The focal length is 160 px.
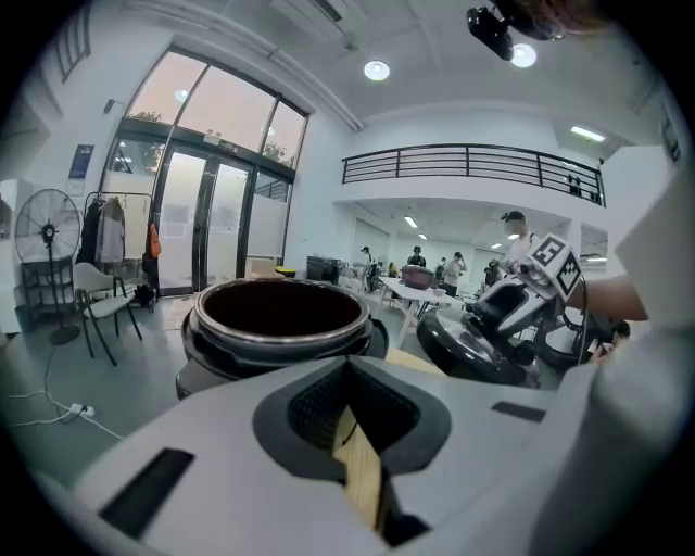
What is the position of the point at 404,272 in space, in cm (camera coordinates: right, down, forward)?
(64.6, -5.5, 175.1)

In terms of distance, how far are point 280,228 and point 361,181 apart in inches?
90.52

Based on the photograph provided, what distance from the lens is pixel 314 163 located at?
3.416m

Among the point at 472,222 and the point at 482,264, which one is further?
the point at 482,264

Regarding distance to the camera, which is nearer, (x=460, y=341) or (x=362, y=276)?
(x=460, y=341)

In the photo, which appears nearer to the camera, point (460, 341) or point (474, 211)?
point (460, 341)

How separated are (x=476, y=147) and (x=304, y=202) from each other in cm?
395.5

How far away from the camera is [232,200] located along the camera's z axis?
8.143ft

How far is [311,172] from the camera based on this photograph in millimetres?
3427

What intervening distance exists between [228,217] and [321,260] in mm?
1958

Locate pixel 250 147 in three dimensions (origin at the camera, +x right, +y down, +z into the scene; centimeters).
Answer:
(-185.5, -252.4, 240.3)

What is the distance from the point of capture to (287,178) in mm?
3247

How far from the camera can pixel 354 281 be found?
4.297 m

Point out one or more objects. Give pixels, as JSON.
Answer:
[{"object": "cooker", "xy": [279, 327]}]

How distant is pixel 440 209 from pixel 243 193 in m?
4.313

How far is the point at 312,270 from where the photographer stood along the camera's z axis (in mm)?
3335

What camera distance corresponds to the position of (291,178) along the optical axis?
3.301 m

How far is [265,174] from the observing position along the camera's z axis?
2861 mm
